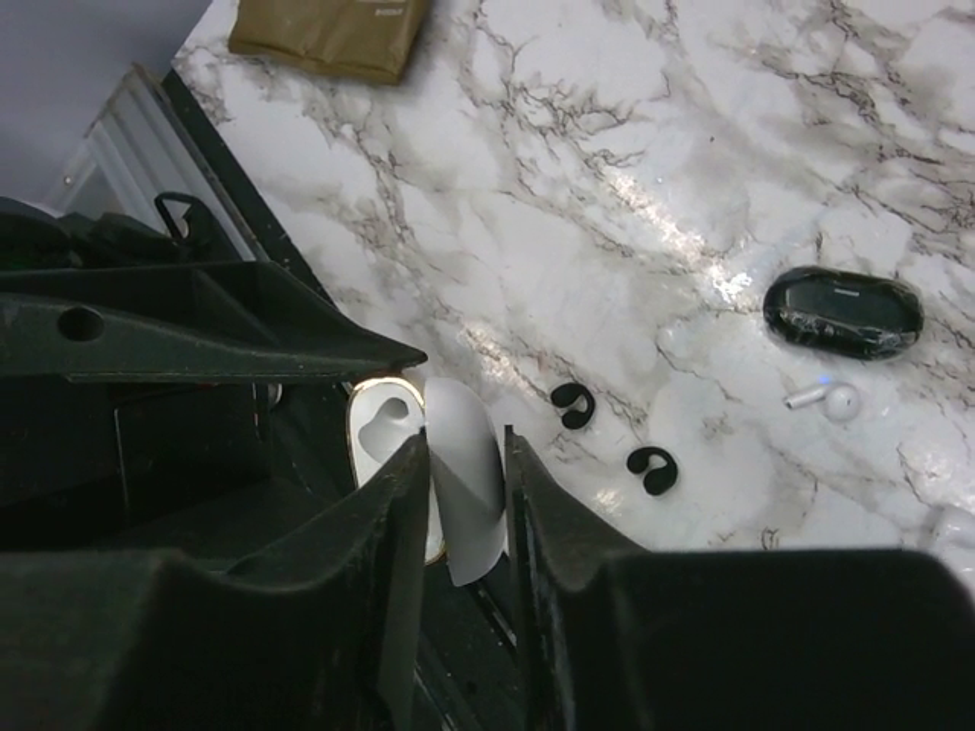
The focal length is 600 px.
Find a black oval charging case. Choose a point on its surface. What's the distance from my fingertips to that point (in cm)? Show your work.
Where the fingertips would meet: pixel (467, 448), depth ~ 14.9 cm
Black oval charging case: pixel (858, 316), depth ~ 27.0 cm
Forward = object depth - fingertip depth = 27.0 - 14.9 = 12.1 cm
Right of the fingertips ~ 17.3 cm
Down from the fingertips ~ -4.4 cm
Straight-line distance = sqrt(forward**2 + right**2 + down**2) = sqrt(12.1**2 + 17.3**2 + (-4.4)**2) = 21.6 cm
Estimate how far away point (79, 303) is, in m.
0.138
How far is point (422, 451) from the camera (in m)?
0.136
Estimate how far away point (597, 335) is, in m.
0.349
